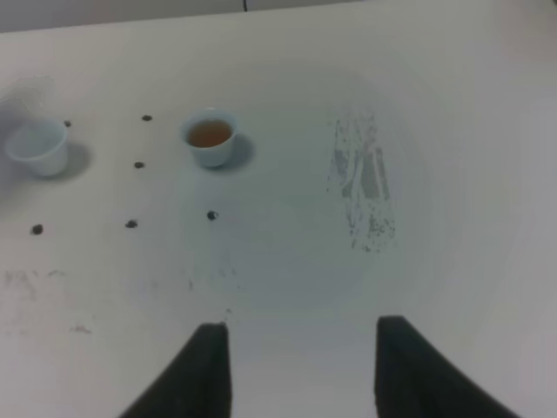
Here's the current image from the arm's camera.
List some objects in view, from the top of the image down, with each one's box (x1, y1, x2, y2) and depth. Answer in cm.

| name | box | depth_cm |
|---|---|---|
| white cup | [180, 108, 237, 167] | 48.5 |
| white cup | [4, 118, 68, 177] | 50.2 |

